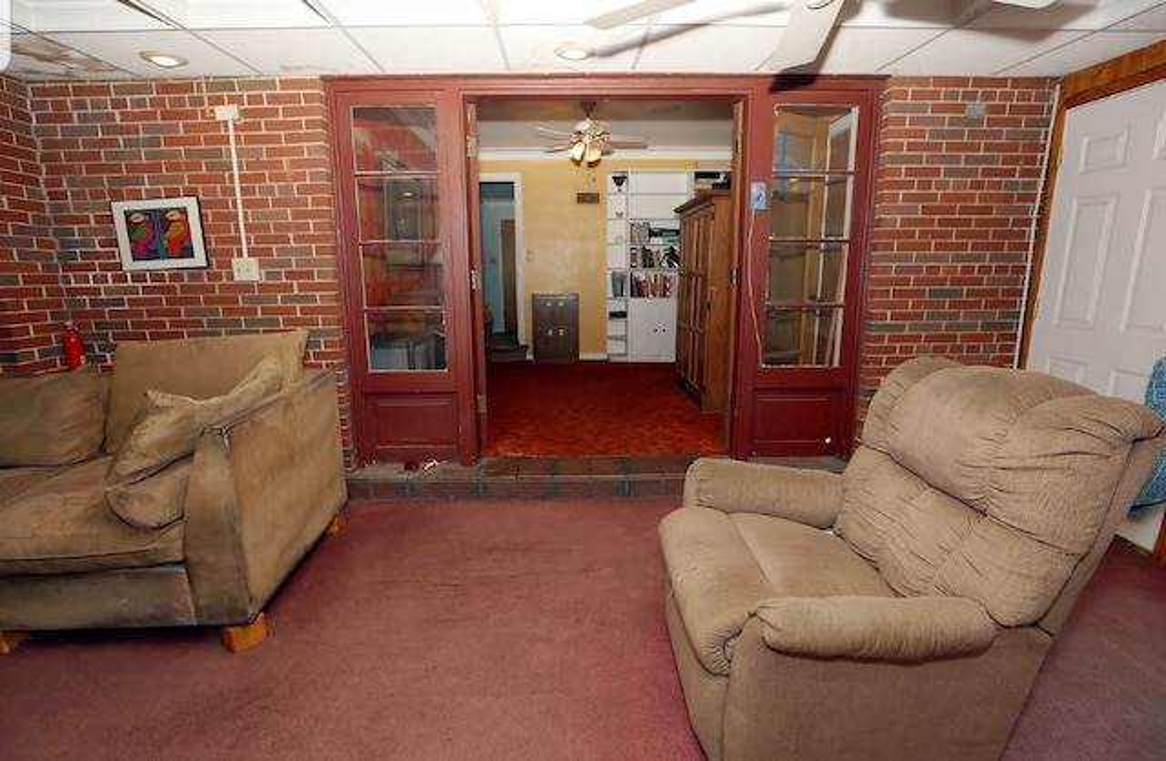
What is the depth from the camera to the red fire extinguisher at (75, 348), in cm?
310.4
